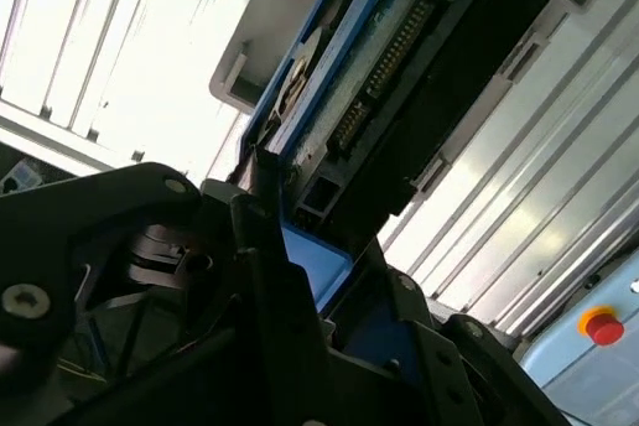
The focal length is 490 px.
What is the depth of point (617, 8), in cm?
36.7
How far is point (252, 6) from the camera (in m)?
0.36
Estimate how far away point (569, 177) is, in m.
0.44
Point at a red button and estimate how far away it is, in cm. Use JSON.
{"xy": [603, 327], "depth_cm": 44.8}
